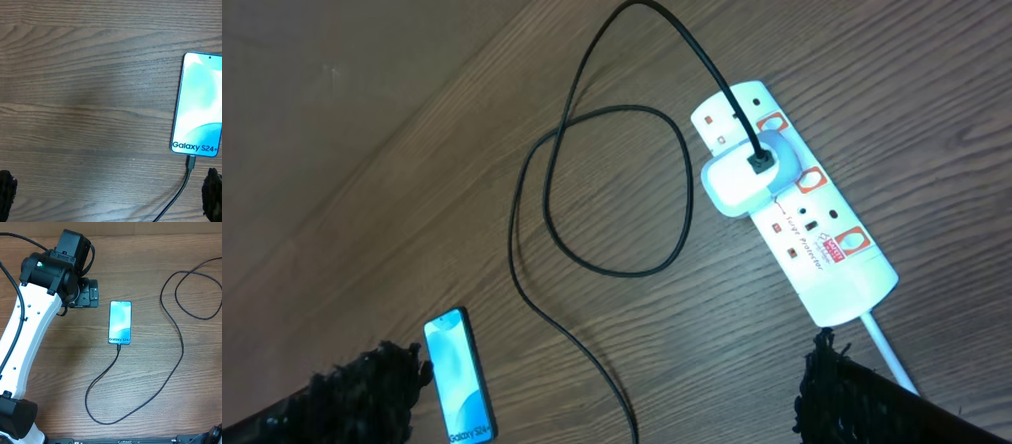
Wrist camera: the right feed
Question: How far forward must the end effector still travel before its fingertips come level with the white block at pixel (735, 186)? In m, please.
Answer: About 0.211 m.

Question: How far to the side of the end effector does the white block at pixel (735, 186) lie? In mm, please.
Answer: Right by 89 mm.

